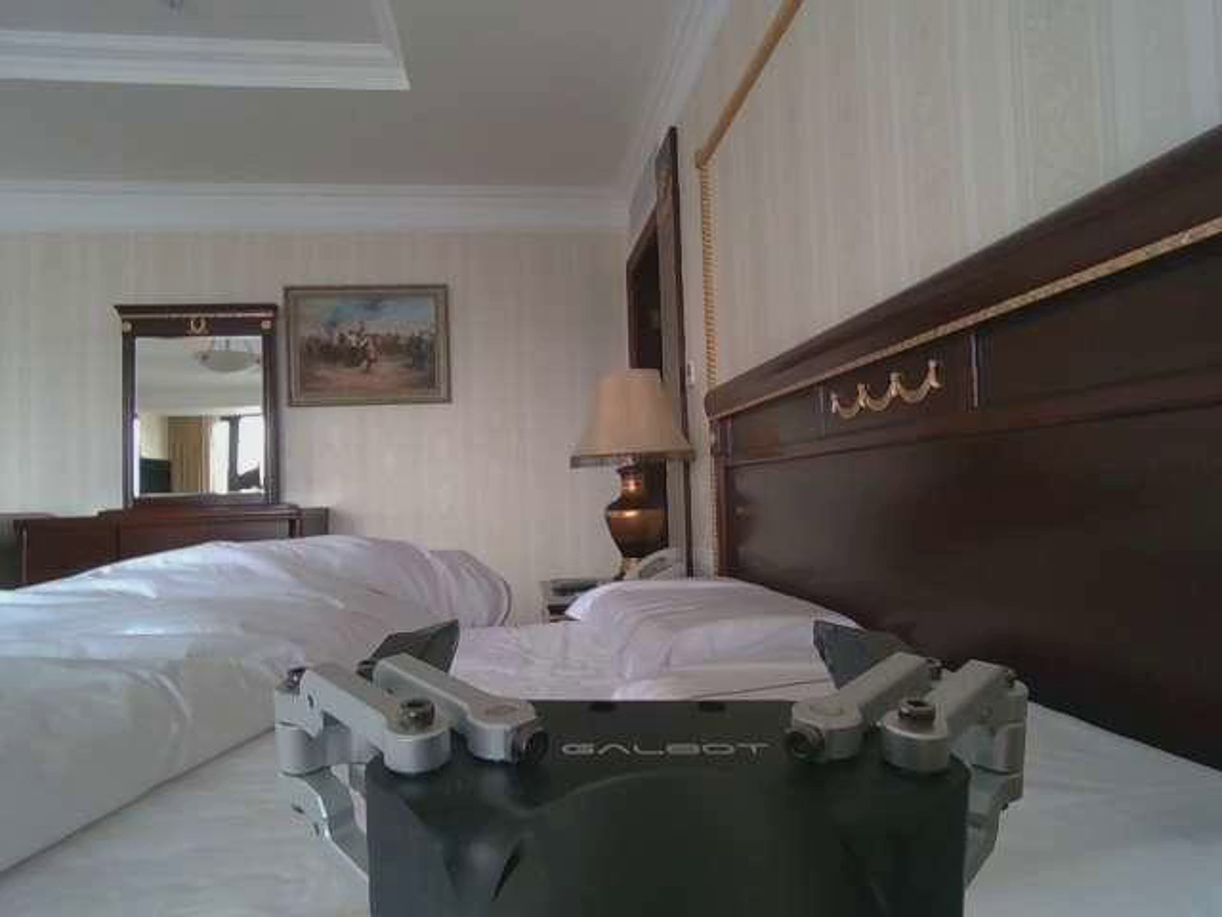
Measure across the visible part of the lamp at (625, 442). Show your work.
Physical size: about 55.1 cm
Opposite edges: (599, 382), (663, 529)
Size in the image = sqrt((663 - 599)^2 + (529 - 382)^2) = 160 px
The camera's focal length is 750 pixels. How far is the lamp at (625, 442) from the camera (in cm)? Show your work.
Depth = focal length * physical size / size in the image = 750 * 55.1 / 160 = 258.3 cm
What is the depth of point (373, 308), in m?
3.76
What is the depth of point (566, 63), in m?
2.77
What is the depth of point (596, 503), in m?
3.86
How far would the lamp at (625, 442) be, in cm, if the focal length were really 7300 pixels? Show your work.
Depth = focal length * physical size / size in the image = 7300 * 55.1 / 160 = 2513.9 cm
